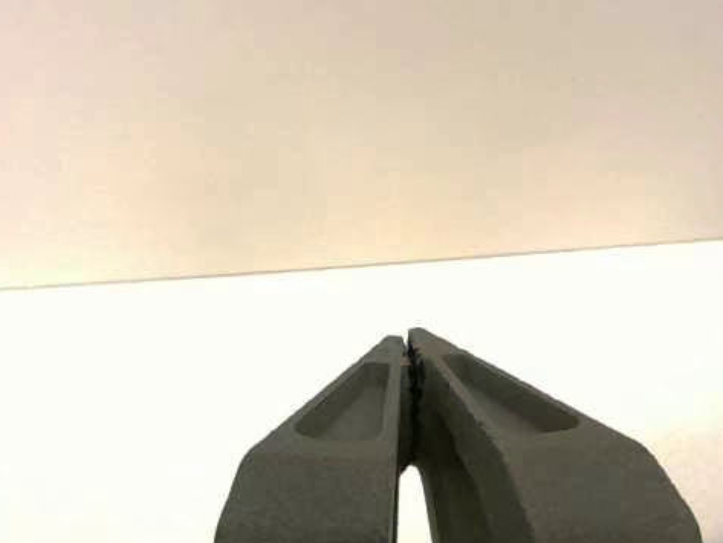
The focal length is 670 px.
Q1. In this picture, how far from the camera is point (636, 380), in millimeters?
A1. Approximately 551 millimeters

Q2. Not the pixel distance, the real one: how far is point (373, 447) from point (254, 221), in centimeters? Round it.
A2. Approximately 52 centimeters

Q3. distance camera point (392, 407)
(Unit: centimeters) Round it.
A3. Approximately 8 centimeters

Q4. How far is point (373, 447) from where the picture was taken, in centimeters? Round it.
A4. Approximately 7 centimeters

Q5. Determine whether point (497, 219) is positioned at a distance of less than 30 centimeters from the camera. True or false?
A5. False

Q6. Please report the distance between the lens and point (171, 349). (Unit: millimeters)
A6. Approximately 558 millimeters

